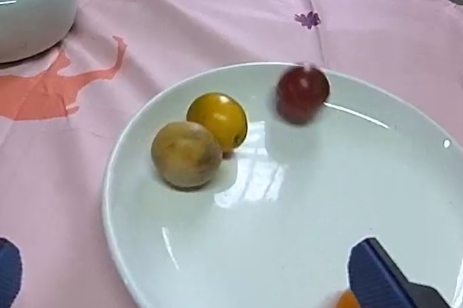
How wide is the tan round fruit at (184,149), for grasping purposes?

4.1 cm

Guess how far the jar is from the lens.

31.9 cm

